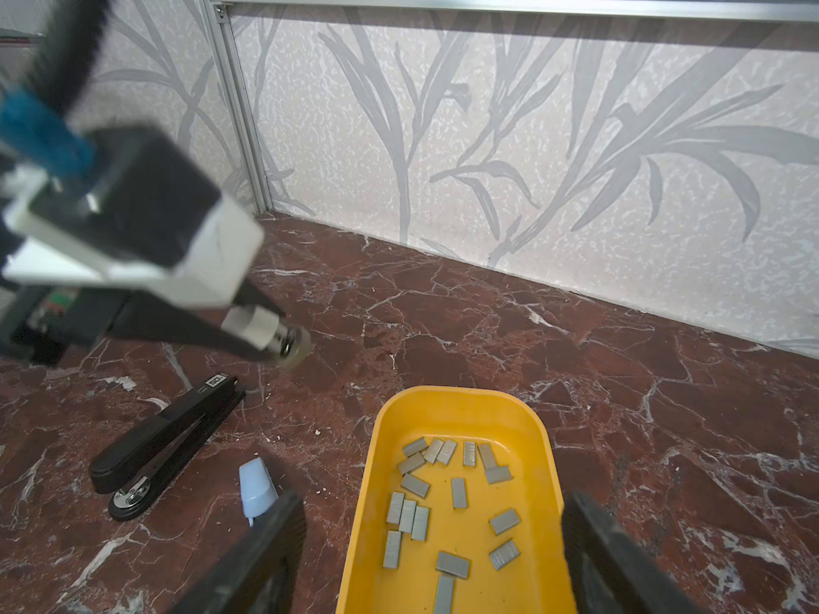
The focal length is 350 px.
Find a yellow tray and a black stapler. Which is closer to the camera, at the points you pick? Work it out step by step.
Yellow tray: pixel (460, 414), depth ≈ 38.5 cm
Black stapler: pixel (140, 463), depth ≈ 32.0 cm
Compare the depths: 32.0 < 38.5
Answer: black stapler
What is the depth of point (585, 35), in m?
0.474
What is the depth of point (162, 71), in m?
0.630
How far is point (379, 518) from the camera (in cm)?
31.2
